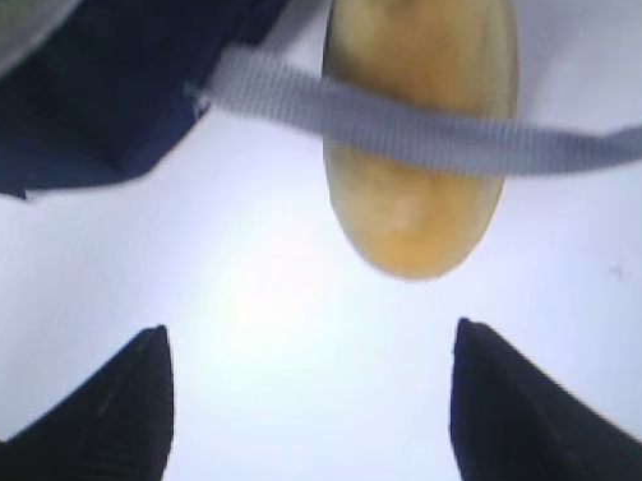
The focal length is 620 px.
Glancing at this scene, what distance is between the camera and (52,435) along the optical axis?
0.081m

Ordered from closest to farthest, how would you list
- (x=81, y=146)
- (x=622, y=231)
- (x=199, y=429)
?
(x=81, y=146), (x=622, y=231), (x=199, y=429)

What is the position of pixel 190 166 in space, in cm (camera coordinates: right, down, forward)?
(-5.4, -3.1, 26.1)

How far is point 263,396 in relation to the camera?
0.285 m

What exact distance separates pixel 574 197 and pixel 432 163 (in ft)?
0.316

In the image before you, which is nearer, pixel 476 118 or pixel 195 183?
pixel 476 118

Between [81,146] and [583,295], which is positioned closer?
[81,146]

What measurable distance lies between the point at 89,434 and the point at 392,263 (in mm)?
128

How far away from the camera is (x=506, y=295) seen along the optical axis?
0.828ft

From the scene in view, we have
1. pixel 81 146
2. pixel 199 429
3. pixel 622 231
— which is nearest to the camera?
pixel 81 146

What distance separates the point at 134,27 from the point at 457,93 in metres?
0.087

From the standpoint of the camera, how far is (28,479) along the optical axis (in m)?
0.071

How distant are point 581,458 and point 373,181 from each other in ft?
0.388

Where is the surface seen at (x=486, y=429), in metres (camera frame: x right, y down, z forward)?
(0.026, 0.030, 0.101)

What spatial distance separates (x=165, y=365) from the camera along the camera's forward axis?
0.115m

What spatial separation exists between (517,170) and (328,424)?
16.3 centimetres

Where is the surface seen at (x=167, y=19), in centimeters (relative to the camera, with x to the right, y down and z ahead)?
(-3.9, -5.6, 15.9)

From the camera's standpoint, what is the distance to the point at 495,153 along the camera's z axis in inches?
6.41

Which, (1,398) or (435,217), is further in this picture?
(1,398)

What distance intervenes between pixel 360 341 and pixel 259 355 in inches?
1.82

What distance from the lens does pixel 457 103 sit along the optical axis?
174 mm

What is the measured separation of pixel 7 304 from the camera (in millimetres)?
295

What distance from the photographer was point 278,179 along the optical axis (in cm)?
25.6
